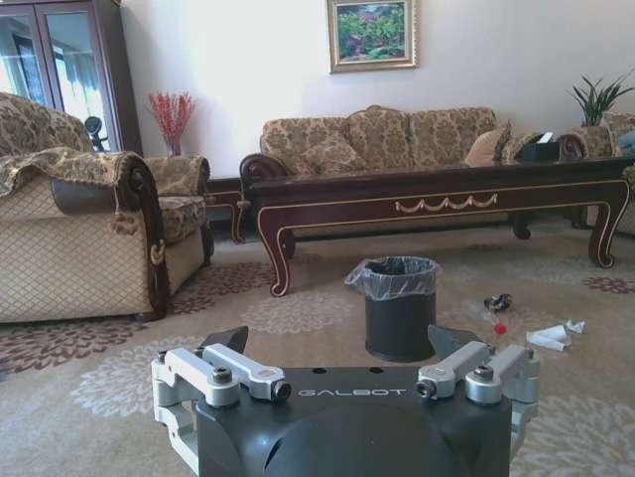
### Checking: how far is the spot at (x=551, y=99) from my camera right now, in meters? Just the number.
3.658

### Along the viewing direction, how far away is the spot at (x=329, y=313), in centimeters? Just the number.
153.3

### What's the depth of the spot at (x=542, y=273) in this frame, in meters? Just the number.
1.812

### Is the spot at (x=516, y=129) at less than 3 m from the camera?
no

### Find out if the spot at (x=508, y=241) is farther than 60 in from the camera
yes

